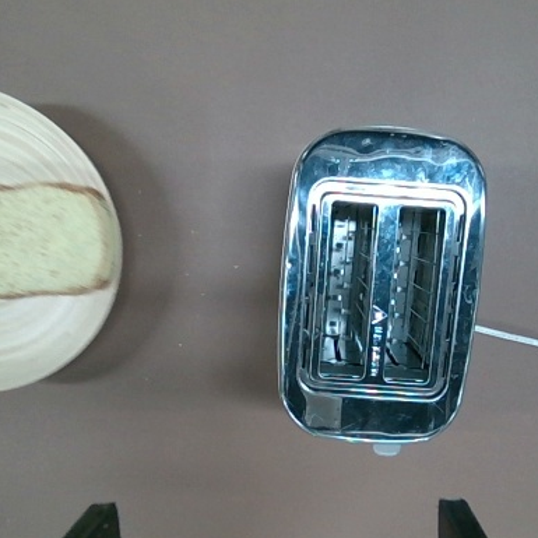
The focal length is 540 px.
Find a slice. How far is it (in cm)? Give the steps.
Location: (46, 242)
Edges: (40, 184), (46, 294)
Size in the image = sqrt((46 - 40)^2 + (294 - 184)^2) = 110 px
Real size ≈ 11.8 cm
Distance = focal length * real size / size in the image = 540 * 11.8 / 110 = 57.9 cm
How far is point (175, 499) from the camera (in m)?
0.643
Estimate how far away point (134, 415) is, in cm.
62.7
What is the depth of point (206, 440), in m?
0.631
